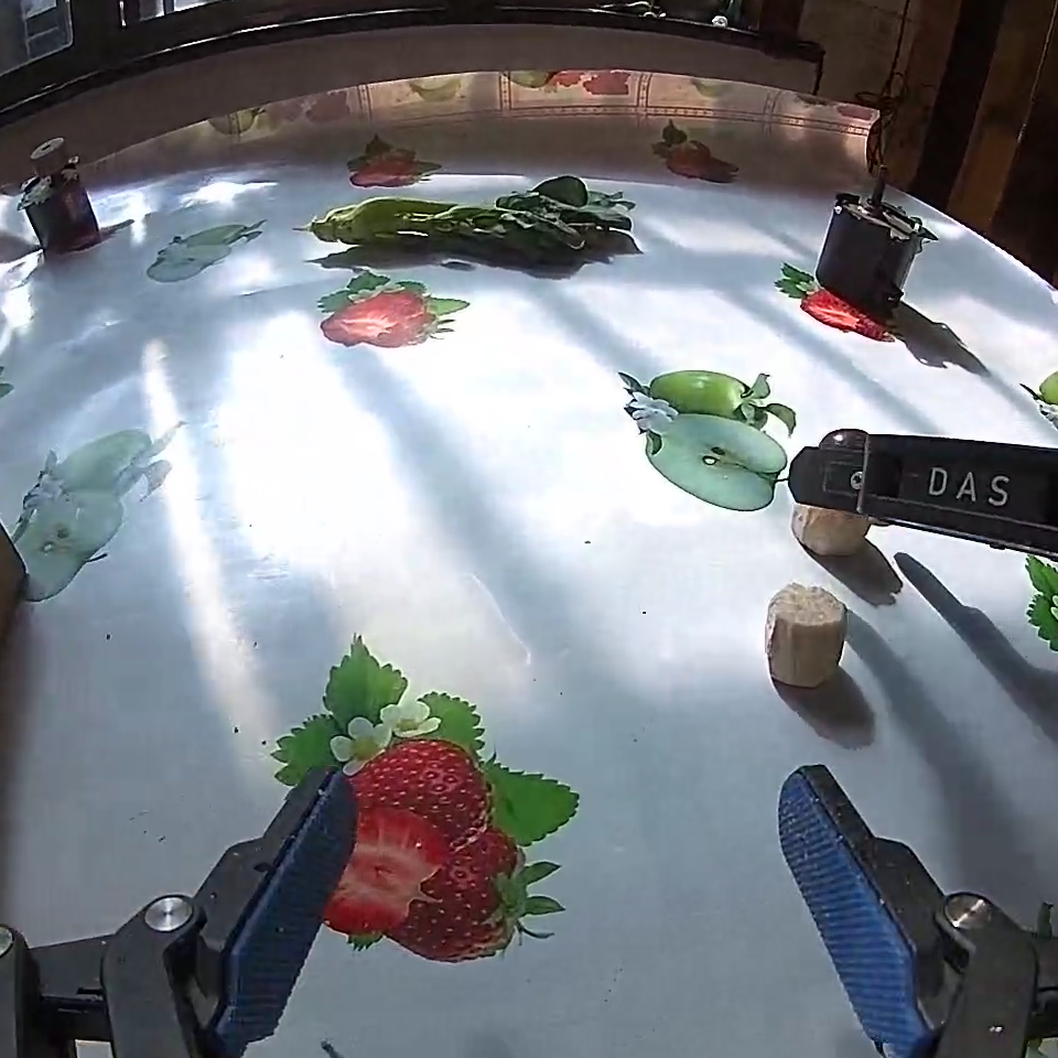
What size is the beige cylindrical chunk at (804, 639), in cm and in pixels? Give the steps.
Real size: about 3.0 cm
Opposite edges: (798, 687), (811, 586)
Size in pixels = sqrt((811 - 798)^2 + (687 - 586)^2) = 102 px
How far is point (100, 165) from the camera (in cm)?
42.2
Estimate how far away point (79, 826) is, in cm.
14.7
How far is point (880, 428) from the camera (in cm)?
28.6
